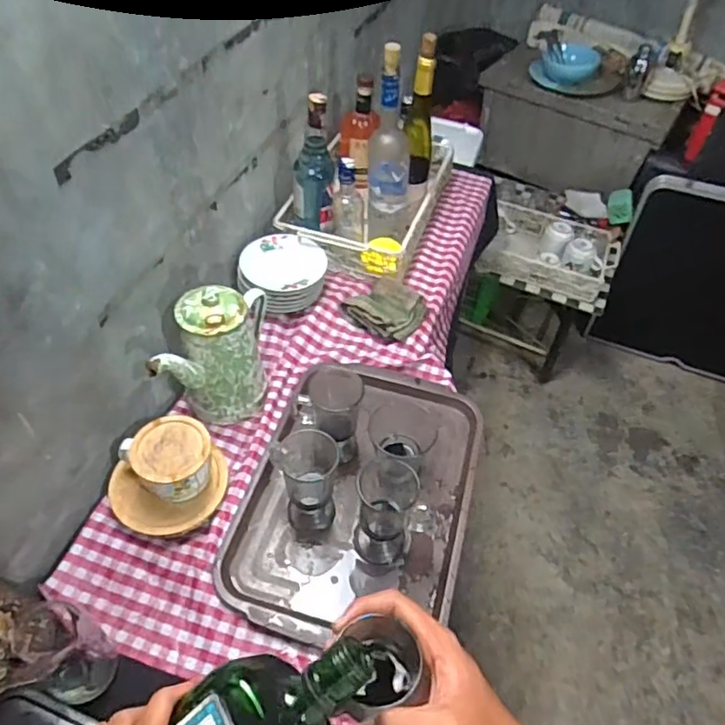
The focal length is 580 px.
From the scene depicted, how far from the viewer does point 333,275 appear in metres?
1.111

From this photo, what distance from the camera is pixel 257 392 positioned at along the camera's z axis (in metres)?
0.923

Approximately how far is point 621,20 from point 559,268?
1008 mm

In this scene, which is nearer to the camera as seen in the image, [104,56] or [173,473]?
[104,56]

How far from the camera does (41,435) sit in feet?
2.287

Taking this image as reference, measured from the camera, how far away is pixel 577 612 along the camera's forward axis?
58.82 inches

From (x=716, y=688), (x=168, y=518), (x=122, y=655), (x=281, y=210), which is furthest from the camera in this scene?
(x=716, y=688)

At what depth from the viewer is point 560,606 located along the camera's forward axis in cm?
149.2

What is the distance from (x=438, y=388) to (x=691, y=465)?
4.092 ft

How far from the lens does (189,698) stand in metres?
0.337

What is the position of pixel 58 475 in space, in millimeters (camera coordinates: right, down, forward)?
(-393, 147, 749)

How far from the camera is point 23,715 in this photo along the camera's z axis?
0.424 metres

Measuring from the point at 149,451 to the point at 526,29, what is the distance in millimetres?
2122

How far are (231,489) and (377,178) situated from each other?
0.611 metres

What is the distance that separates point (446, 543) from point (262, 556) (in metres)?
0.252

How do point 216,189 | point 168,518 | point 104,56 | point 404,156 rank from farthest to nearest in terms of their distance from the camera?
1. point 404,156
2. point 216,189
3. point 168,518
4. point 104,56

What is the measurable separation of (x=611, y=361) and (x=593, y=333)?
6.73 inches

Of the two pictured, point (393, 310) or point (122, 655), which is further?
point (393, 310)

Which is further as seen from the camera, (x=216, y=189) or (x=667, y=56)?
(x=667, y=56)

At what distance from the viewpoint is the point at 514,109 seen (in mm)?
2027

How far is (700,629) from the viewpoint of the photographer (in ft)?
4.833

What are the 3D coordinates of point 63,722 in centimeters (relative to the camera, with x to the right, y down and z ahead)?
(-22.4, 27.0, 43.4)

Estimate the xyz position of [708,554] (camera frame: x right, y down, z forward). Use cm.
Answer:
(96.4, 53.4, 161.6)
